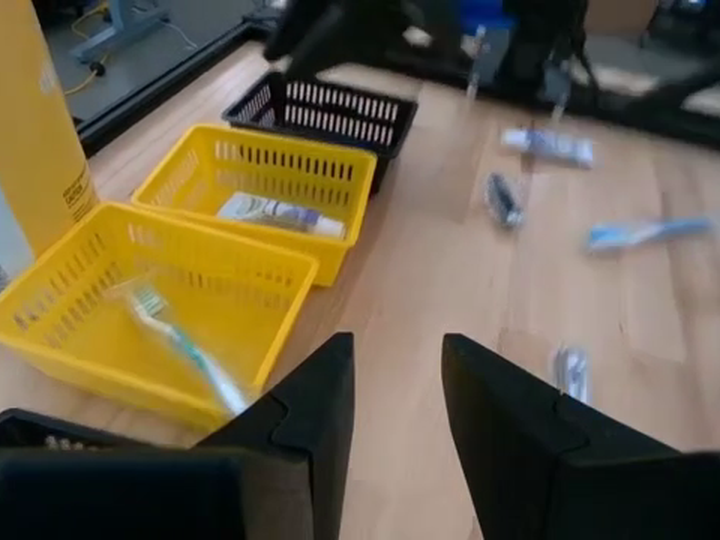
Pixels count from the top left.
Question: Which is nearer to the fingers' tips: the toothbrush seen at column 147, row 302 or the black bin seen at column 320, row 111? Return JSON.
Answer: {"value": "toothbrush"}

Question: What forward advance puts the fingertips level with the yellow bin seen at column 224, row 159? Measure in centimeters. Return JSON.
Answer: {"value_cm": 32.1}

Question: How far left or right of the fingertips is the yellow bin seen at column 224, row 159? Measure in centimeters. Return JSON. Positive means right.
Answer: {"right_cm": -12.3}

